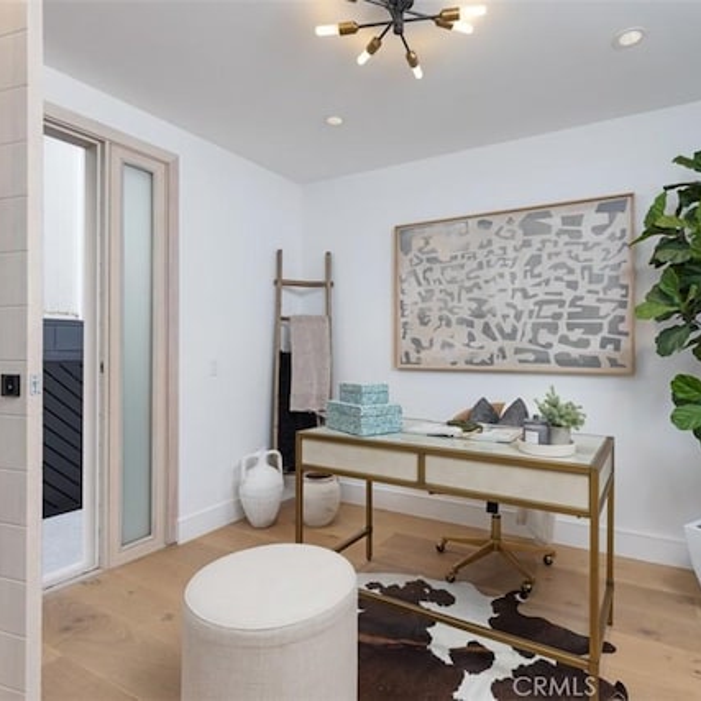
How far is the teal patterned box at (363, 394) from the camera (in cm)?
217.8
